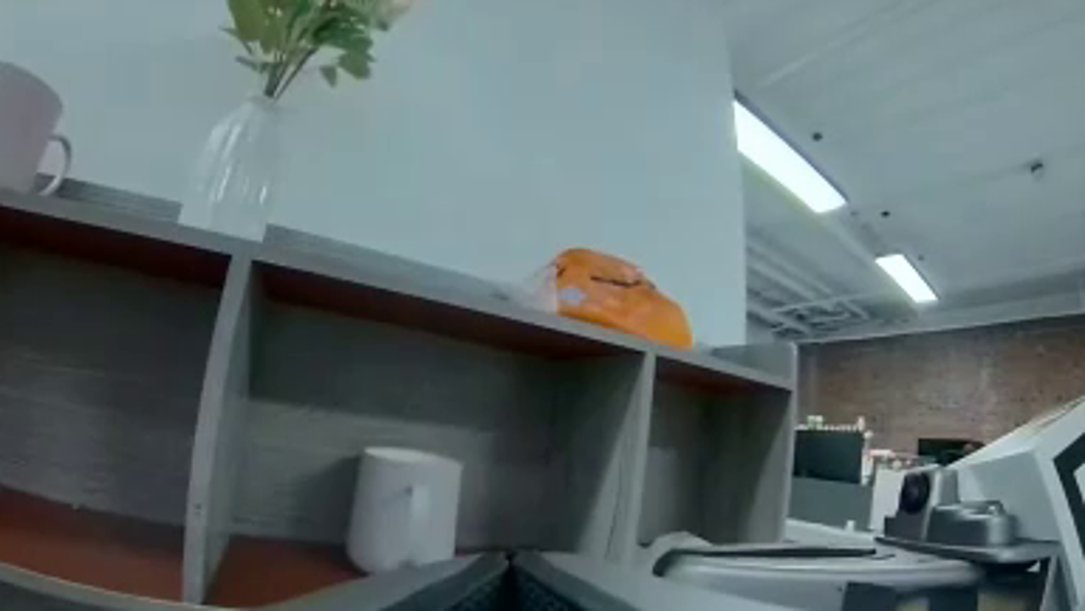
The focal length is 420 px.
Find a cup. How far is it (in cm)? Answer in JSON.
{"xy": [405, 507], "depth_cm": 29.0}
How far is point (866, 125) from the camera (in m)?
1.924
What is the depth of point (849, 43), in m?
1.443
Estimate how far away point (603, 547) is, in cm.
34.6
